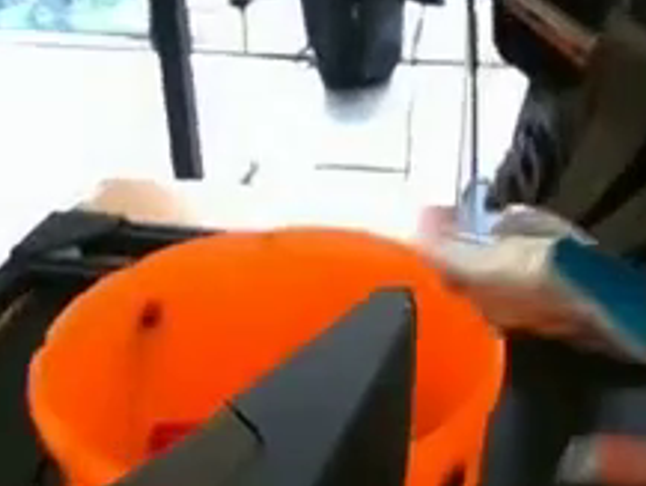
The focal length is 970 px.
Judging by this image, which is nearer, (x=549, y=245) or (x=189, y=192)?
(x=549, y=245)

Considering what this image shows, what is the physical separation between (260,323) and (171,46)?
1910 mm

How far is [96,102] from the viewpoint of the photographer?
3269mm

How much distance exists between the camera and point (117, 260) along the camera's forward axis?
0.678 meters

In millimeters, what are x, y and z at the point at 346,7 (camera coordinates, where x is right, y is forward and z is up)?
(81, 3049, 753)

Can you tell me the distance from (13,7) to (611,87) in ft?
12.479

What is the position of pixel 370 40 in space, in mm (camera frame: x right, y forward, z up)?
(161, 3138, 667)

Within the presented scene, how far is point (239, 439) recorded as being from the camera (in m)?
0.073

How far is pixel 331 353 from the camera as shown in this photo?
0.290 ft

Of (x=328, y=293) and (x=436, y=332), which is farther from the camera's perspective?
(x=328, y=293)

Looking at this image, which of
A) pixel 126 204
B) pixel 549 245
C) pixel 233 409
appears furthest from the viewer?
pixel 126 204

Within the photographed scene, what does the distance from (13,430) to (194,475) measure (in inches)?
20.32

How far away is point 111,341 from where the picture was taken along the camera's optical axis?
1.377 feet

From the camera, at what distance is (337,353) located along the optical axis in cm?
8.8

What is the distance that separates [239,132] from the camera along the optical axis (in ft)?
9.785

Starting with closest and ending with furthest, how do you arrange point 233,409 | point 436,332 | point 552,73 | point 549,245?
1. point 233,409
2. point 549,245
3. point 552,73
4. point 436,332

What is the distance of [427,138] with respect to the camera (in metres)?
2.906

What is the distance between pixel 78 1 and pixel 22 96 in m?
0.543

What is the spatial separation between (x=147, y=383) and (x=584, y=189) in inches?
10.17

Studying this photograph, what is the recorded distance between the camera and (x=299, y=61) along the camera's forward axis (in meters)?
3.511

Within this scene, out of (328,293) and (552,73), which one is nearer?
(552,73)

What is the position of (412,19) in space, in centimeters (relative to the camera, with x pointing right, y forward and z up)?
(31.1, 325.8, 76.8)

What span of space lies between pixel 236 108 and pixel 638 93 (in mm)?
2952
